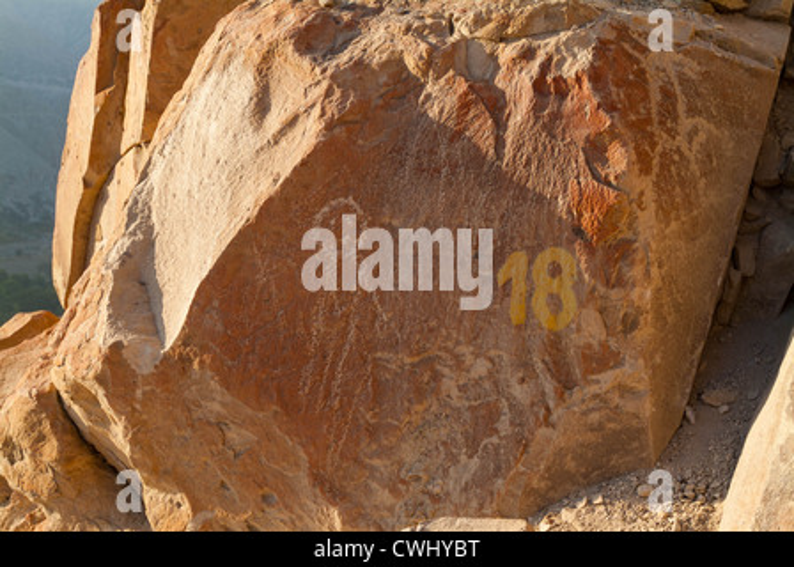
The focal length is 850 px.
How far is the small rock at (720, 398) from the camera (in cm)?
313.1
